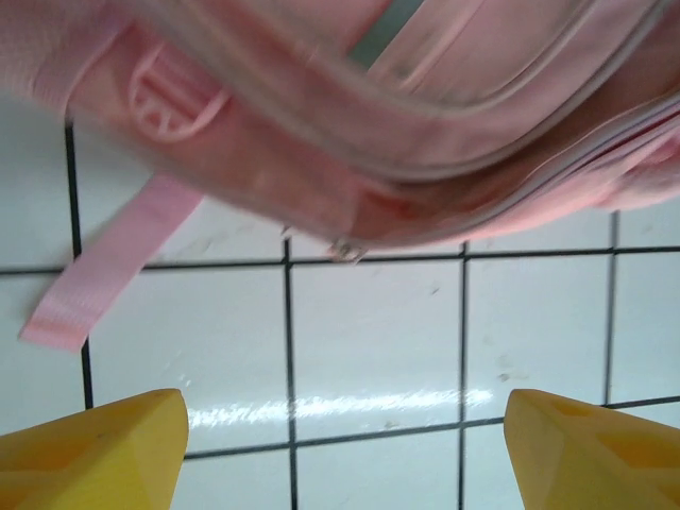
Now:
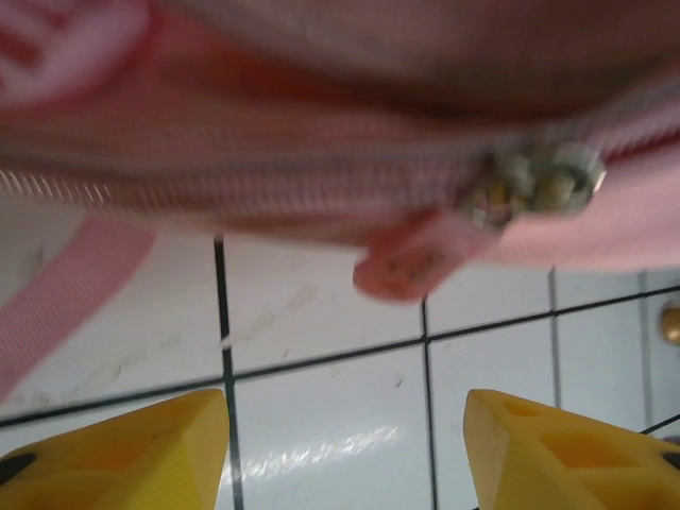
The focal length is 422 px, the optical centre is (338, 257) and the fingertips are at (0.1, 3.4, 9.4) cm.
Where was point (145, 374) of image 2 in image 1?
[226, 251]
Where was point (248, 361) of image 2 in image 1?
[304, 251]
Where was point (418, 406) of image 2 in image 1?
[452, 315]
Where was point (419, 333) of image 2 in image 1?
[457, 250]
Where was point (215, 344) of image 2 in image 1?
[278, 234]
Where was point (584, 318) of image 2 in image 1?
[652, 261]
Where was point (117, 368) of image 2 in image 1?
[206, 243]
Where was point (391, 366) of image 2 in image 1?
[428, 275]
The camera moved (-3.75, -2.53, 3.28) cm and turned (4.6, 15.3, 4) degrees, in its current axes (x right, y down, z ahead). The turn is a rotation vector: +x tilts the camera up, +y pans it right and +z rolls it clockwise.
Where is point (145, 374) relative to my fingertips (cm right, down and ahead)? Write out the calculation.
In image 1: (226, 251)
Lens distortion: small
Without the rotation = (226, 251) rotated by (-4.6, -15.3, -4) degrees = (93, 299)
Disparity in y = 299 − 374 = -75 px
Pixels from centre = 299 − 257 = 42 px
Depth = (focal length × move down − pixels from centre × move ahead) / disparity = (422 × (-2.53) − 42 × 3.28) / (-75) = (-1067.66 − 137.76) / (-75) = -1205.42 / (-75) = 16.1 cm
Right of the camera = (x − centre x) × depth / focal length = (145 − 338) × 16.1 / 422 = -7.4 cm
Down from the camera = (y − centre y) × depth / focal length = (374 − 257) × 16.1 / 422 = 4.5 cm
From the fingertips = (right, down, depth) − fingertips = (-7.4, 4.5, 16.1) − (0.1, 3.4, 9.4) = (-7.5, 1.1, 6.7) cm
Between the fingers? no
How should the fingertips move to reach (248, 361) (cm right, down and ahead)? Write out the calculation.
In image 1: (304, 251)
Lens distortion: small
Without the rotation = (304, 251) rotated by (-4.6, -15.3, -4) degrees = (186, 292)
Disparity in y = 292 − 361 = -69 px
Pixels from centre = 292 − 257 = 35 px
Depth = (focal length × move down − pixels from centre × move ahead) / disparity = (422 × (-2.53) − 35 × 3.28) / (-69) = (-1067.66 − 114.8) / (-69) = -1182.46 / (-69) = 17.1 cm
Right of the camera = (x − centre x) × depth / focal length = (248 − 338) × 17.1 / 422 = -3.6 cm
Down from the camera = (y − centre y) × depth / focal length = (361 − 257) × 17.1 / 422 = 4.2 cm
From the fingertips = (right, down, depth) − fingertips = (-3.6, 4.2, 17.1) − (0.1, 3.4, 9.4) = (-3.7, 0.8, 7.7) cm
Between the fingers? no
